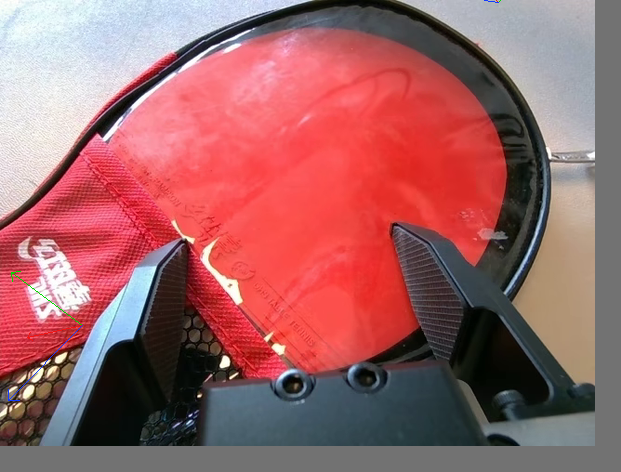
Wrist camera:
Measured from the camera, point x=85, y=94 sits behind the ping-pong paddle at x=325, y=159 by 3.1 cm.
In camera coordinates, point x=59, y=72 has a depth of 18.5 cm.
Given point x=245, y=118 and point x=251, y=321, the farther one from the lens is point x=245, y=118.
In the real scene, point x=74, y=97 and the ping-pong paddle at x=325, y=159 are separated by 12.9 cm, point to point.
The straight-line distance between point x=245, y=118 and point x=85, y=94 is 8.6 cm.
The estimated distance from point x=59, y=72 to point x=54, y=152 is 5.0 cm.
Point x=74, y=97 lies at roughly 17.8 cm from the camera.
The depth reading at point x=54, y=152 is 16.5 cm.
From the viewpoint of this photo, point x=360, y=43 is 17.2 cm away.
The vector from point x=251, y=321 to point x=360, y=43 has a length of 13.6 cm.
